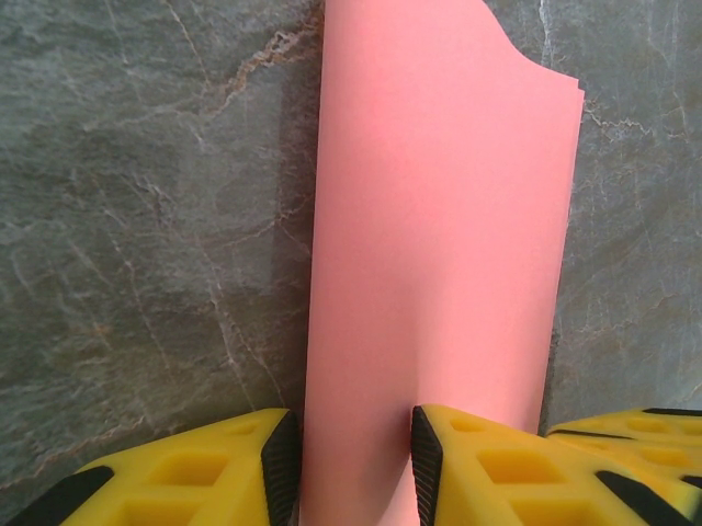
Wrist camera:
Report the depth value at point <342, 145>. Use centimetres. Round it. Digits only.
8
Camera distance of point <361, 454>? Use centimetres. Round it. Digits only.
9
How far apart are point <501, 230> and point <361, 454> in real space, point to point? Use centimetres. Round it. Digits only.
6
